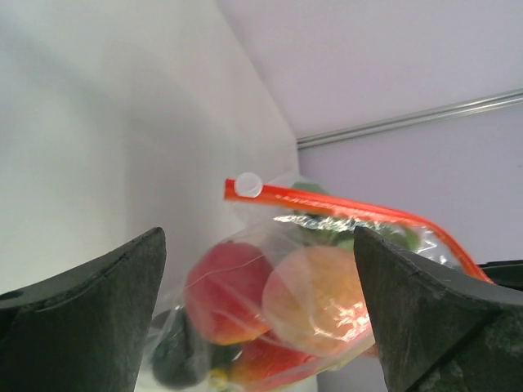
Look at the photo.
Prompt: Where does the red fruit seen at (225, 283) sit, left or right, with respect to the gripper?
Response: left

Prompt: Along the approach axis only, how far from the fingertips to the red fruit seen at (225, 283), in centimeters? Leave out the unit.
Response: 1.3

